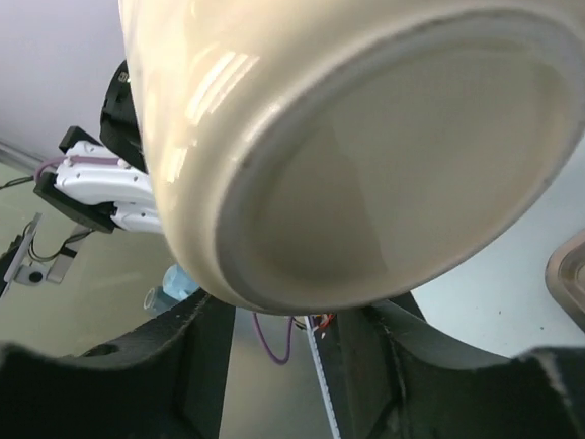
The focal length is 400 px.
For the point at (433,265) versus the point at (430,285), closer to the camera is the point at (433,265).
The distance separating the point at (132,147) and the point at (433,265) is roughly 242 mm.
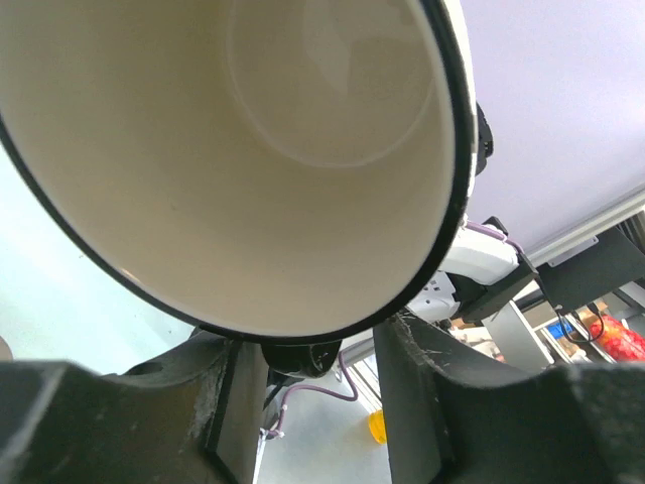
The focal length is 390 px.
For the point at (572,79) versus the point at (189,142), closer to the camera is the point at (189,142).
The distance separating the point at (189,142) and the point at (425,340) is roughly 90 mm.
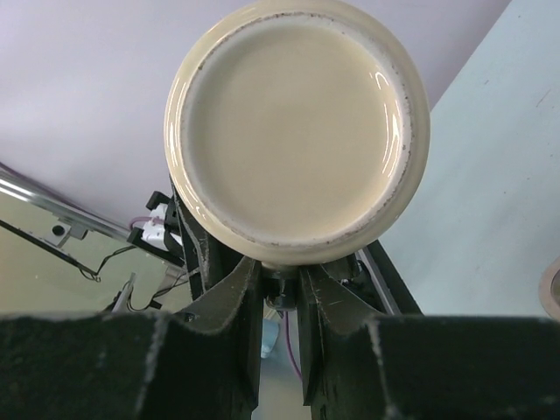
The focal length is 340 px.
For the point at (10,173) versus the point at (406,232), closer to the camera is the point at (406,232).
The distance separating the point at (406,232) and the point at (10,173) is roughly 835 mm.
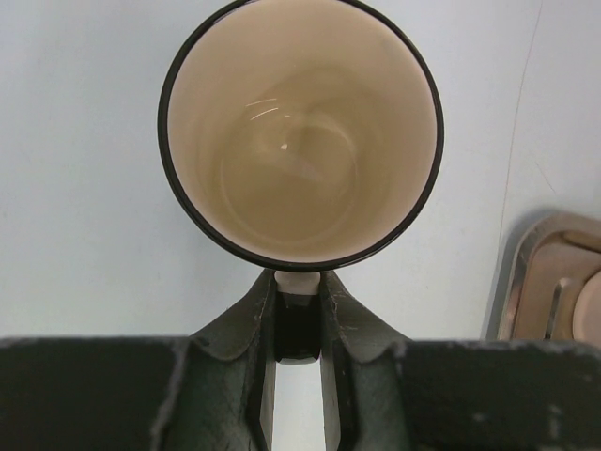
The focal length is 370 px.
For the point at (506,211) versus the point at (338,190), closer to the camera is the point at (338,190).
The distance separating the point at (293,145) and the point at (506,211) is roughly 163 mm.
